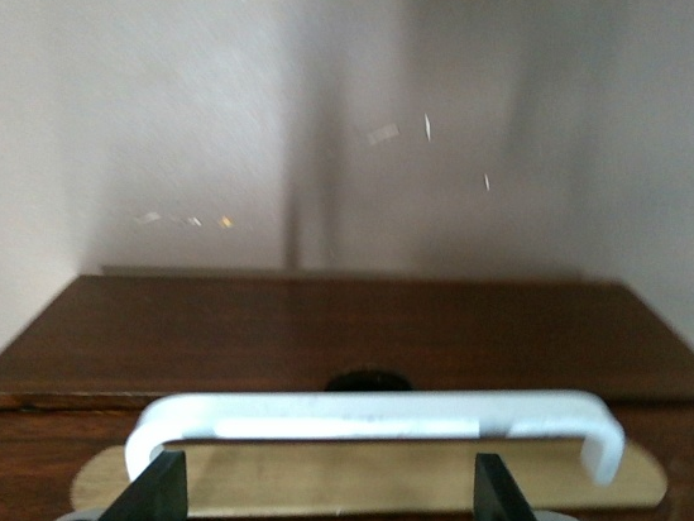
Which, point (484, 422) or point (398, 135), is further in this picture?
point (398, 135)

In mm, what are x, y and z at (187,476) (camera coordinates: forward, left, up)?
(167, 55, -74)

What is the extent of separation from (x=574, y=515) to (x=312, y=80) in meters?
0.224

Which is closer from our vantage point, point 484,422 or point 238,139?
point 484,422

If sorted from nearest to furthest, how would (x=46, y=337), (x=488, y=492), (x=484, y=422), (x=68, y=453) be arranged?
1. (x=488, y=492)
2. (x=484, y=422)
3. (x=68, y=453)
4. (x=46, y=337)

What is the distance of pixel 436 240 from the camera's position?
297 mm

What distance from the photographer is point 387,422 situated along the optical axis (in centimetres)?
15.1

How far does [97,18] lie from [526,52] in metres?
0.212

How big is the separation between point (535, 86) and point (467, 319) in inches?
5.08

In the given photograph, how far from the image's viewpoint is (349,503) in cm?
15.8

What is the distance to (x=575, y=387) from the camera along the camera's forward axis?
0.210 m

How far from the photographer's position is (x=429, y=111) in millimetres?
264

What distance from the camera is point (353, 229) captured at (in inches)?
11.52

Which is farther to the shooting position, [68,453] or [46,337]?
[46,337]

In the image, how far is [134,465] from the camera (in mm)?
157

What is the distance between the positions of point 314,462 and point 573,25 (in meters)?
0.240

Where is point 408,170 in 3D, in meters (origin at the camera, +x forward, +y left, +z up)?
(0.278, -0.035, 0.051)

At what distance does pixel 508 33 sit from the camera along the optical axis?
0.248 m

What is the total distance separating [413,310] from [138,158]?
17.2cm

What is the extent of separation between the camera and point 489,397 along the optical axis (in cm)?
16.1

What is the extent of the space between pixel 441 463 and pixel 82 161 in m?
0.240

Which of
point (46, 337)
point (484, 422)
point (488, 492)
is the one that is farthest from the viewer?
point (46, 337)

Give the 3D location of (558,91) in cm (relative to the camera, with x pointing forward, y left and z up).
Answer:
(26.1, -11.3, 9.0)
